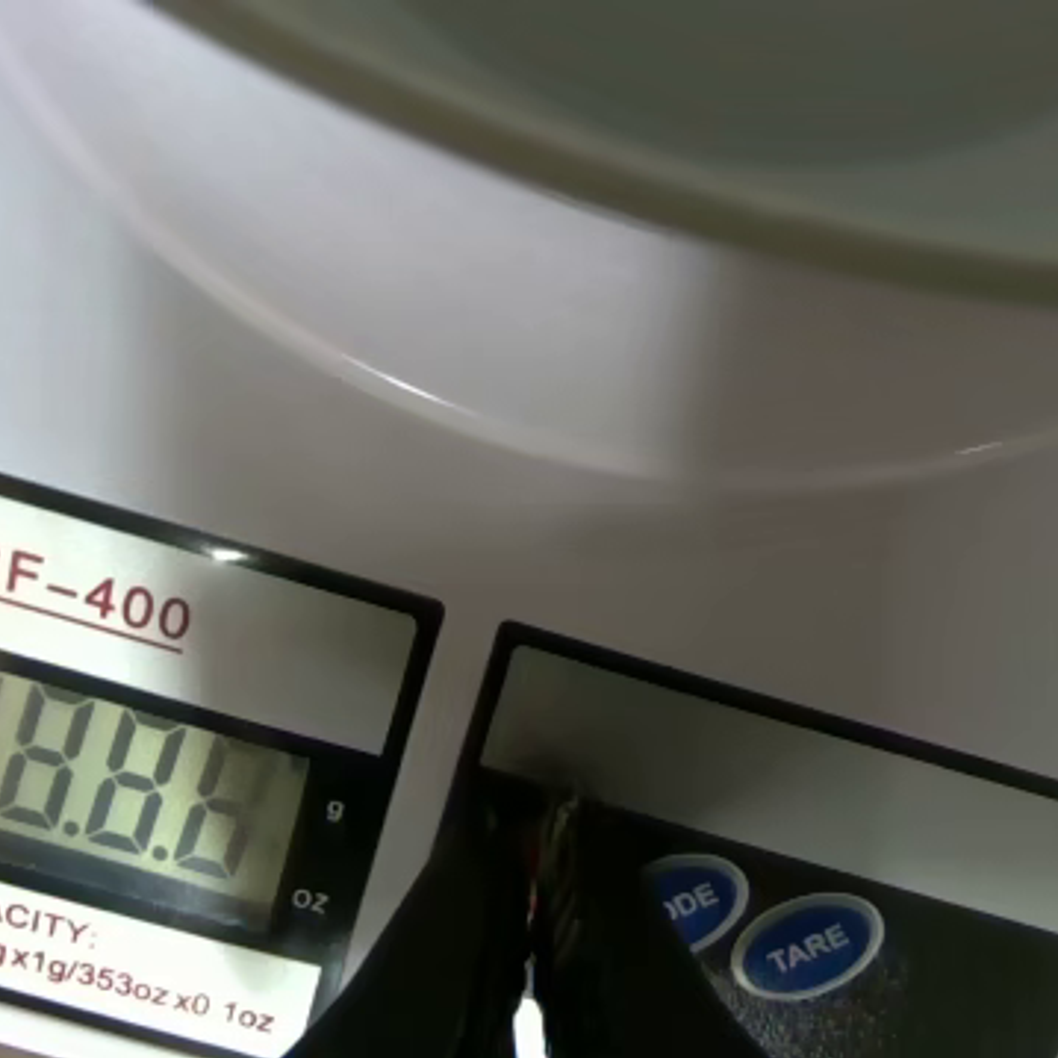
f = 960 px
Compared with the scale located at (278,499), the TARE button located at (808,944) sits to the right in the photo.
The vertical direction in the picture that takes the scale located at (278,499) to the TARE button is down.
